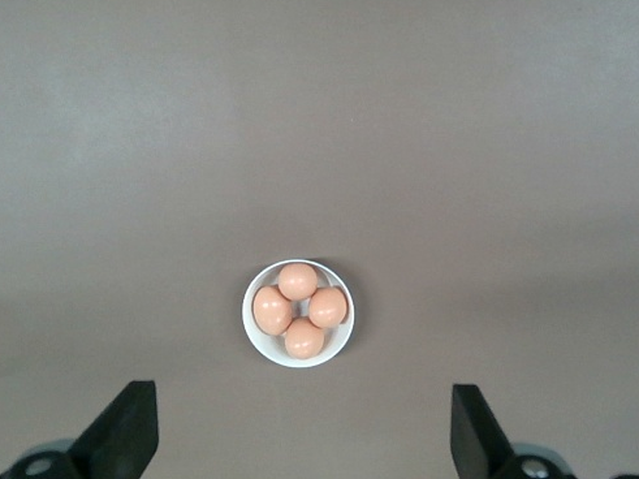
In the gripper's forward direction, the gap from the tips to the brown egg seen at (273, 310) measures 36.1cm.
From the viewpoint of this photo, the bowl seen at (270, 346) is 54.5cm away.
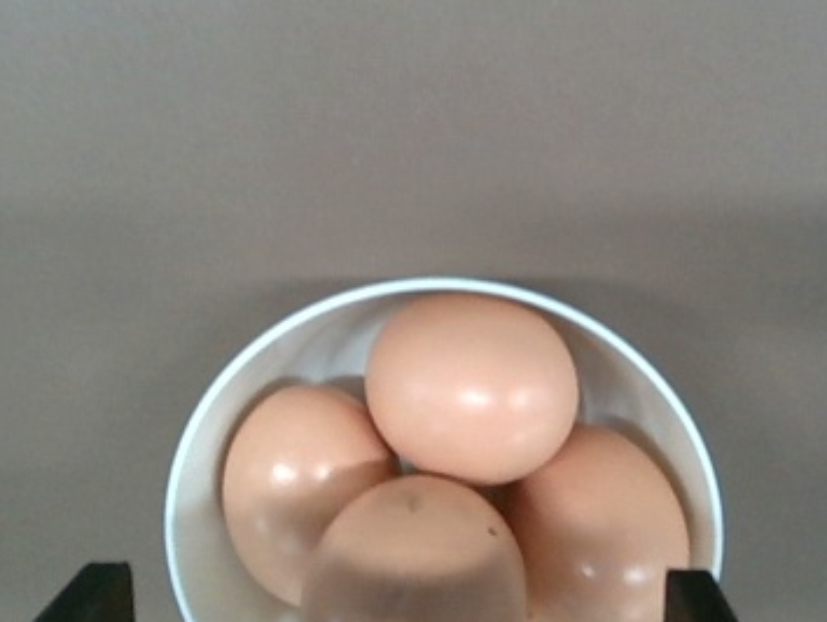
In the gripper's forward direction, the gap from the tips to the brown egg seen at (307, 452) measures 2.9cm.
